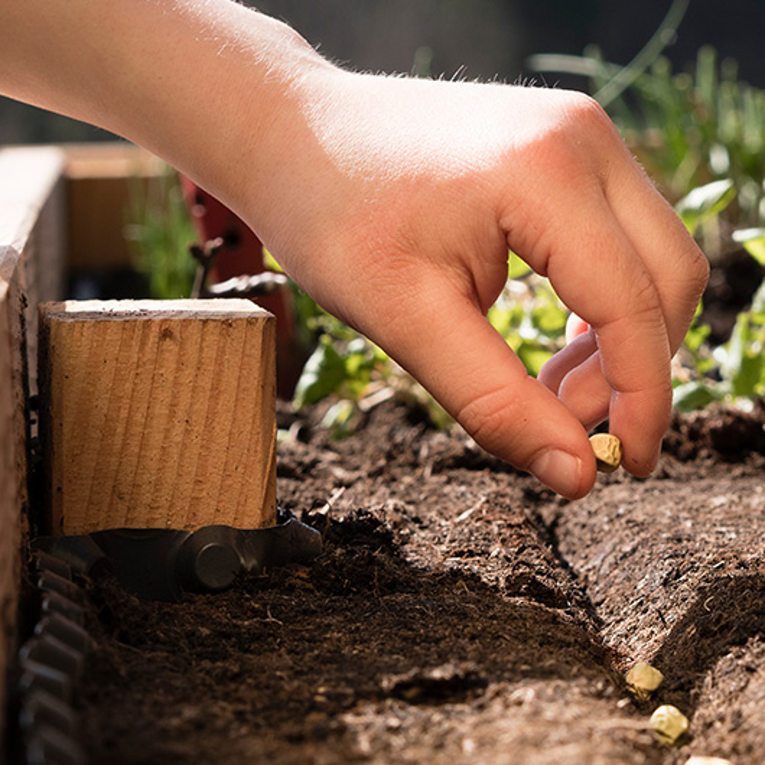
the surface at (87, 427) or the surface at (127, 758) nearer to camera The surface at (127, 758).
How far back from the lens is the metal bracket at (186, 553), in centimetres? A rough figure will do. 47 centimetres.
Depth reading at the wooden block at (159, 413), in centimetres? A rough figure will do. 46 centimetres.
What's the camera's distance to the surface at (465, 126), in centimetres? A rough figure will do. 43 centimetres.
